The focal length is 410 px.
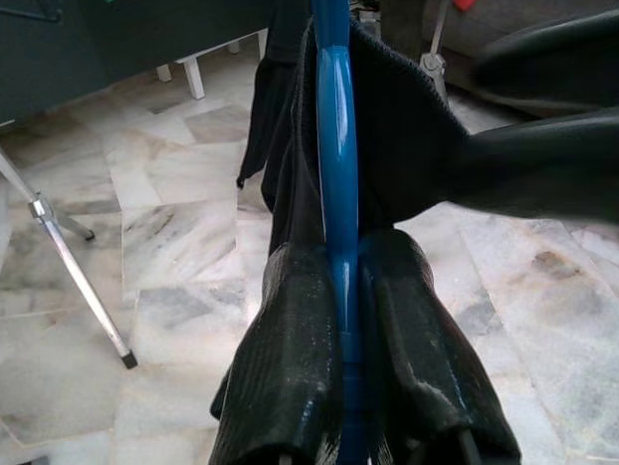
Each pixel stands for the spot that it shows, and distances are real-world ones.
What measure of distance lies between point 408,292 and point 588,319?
108.3cm

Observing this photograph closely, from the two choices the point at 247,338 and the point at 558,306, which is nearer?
the point at 247,338

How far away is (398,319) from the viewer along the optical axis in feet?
0.200

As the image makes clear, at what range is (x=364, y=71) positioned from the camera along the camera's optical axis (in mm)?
98

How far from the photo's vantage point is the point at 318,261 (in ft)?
0.271

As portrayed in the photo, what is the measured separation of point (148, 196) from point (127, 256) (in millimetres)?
234

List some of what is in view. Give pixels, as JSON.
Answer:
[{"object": "blue hanger", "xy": [335, 144]}]

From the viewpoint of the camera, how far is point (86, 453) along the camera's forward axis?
75.1 cm

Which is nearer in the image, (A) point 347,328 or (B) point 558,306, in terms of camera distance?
(A) point 347,328

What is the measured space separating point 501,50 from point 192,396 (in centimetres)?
84.0

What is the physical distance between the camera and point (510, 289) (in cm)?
97.7

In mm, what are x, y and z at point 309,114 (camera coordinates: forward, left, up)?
(99, 0, 29)

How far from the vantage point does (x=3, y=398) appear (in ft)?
2.692

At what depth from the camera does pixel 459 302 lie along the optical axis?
3.121 feet

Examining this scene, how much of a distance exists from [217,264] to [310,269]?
99.0cm

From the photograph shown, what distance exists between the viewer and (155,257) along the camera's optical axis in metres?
1.057

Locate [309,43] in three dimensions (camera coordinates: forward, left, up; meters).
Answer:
(0.098, 0.000, 0.046)

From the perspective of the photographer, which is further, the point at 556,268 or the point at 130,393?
the point at 556,268
